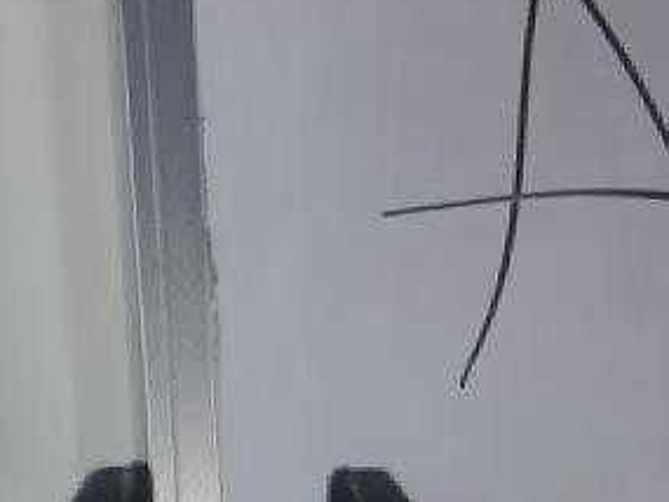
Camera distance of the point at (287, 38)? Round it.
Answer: 27 cm
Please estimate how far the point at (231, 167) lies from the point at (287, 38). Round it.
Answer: 3 cm
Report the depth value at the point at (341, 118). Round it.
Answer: 28 cm
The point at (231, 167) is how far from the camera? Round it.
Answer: 27 cm
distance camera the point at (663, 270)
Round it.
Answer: 30 cm
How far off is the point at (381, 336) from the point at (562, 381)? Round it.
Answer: 5 cm
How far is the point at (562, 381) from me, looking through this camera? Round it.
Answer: 30 cm
